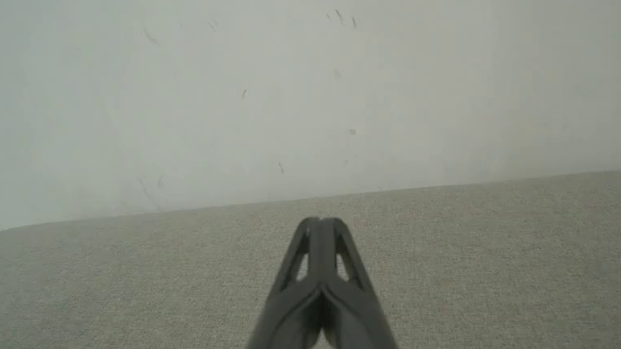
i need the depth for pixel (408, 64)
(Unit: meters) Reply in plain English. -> Pixel (408, 64) has a depth from the camera of 0.549 m.
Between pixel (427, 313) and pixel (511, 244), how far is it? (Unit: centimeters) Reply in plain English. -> The segment joining pixel (511, 244) and pixel (427, 313) has a length of 11.1 cm.
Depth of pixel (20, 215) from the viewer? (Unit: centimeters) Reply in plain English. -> The distance between the lens and pixel (20, 215) is 83.7 cm.
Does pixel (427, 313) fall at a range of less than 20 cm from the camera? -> No
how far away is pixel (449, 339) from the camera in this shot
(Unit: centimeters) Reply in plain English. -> The range from the camera to pixel (449, 339) is 24.4 cm.
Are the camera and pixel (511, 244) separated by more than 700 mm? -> No
